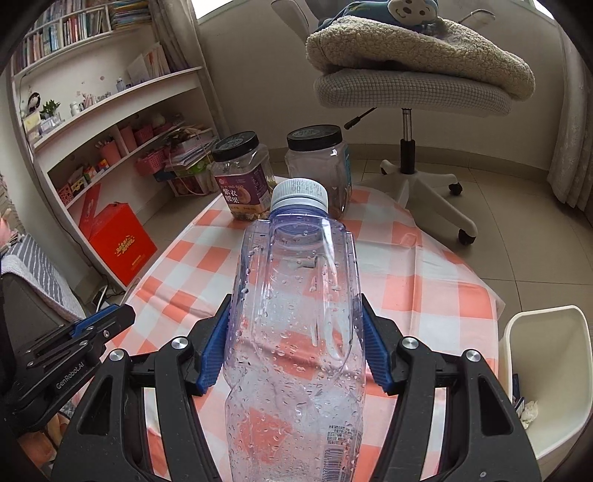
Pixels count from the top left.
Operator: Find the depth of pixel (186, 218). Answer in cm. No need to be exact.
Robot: The depth is 113 cm.
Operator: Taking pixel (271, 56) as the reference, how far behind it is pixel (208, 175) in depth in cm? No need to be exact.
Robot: It's 32 cm farther away.
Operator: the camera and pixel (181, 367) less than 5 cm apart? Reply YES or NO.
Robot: NO
